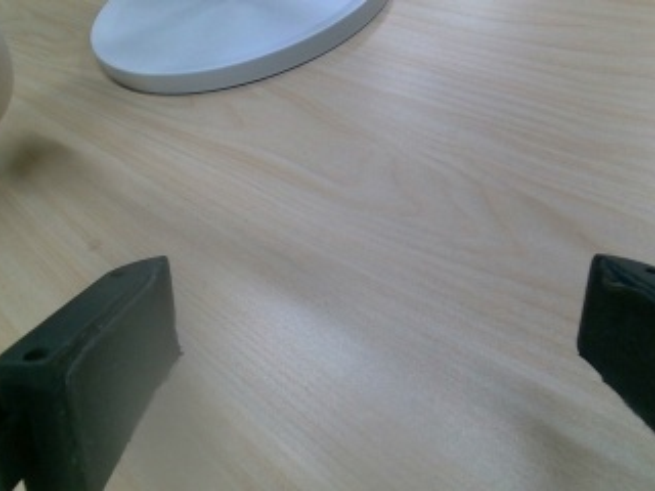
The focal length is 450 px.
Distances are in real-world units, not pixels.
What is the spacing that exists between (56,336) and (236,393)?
0.280 feet

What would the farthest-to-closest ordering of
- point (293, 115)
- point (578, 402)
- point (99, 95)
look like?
1. point (99, 95)
2. point (293, 115)
3. point (578, 402)

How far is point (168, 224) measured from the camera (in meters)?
0.193

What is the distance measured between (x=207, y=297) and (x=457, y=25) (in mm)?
194

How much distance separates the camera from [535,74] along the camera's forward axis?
0.202 meters

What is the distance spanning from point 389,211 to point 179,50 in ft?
0.579

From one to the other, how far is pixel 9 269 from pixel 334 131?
0.514 feet

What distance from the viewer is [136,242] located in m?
0.190

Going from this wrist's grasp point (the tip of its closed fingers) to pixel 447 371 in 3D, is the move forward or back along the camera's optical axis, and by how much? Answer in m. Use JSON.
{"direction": "forward", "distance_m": 0.019}

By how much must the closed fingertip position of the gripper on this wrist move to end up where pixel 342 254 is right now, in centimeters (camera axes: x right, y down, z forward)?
(-0.6, -0.3, 5.2)

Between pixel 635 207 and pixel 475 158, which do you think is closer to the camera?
pixel 635 207

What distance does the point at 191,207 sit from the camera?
19.5cm

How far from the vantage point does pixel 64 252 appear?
0.641 ft

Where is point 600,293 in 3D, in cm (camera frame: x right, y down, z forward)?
(5.2, 0.9, 8.2)

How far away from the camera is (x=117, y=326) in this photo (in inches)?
2.75

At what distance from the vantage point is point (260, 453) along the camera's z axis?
12.8 centimetres

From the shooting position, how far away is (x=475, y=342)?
135 mm

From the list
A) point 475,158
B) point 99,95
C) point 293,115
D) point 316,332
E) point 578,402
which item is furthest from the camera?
point 99,95

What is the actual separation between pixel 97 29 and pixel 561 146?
0.990ft

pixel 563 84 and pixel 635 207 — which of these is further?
pixel 563 84

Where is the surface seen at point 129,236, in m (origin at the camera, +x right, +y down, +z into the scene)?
(-0.085, -0.004, 0.193)

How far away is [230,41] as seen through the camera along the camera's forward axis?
0.255 m

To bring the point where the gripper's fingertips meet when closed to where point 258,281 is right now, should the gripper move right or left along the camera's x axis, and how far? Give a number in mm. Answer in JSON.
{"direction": "left", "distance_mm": 36}

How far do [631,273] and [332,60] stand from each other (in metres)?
0.203

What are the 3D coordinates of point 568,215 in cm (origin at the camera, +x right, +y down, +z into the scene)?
(8.5, -1.0, 15.4)

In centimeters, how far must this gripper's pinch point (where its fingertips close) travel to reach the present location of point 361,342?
3.9

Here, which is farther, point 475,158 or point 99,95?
point 99,95
